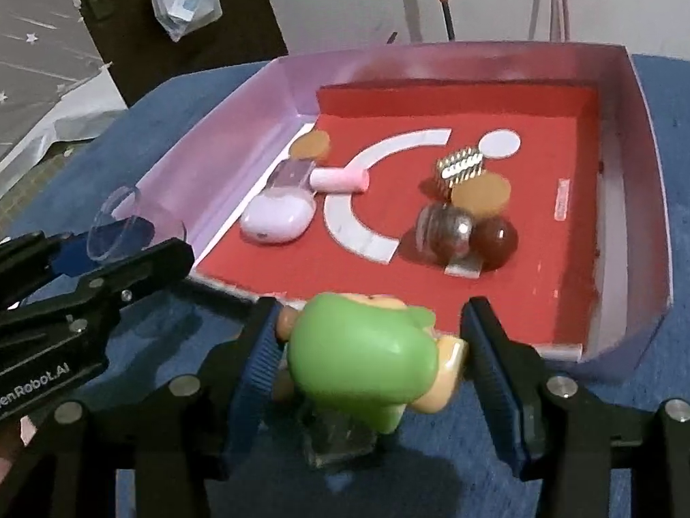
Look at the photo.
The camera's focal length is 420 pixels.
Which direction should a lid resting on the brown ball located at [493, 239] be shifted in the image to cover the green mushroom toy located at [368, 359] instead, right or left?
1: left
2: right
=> 1
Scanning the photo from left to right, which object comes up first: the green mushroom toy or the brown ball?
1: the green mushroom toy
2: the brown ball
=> 1
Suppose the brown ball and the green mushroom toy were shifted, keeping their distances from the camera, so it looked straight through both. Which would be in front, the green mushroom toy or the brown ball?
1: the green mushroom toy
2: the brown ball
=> 1
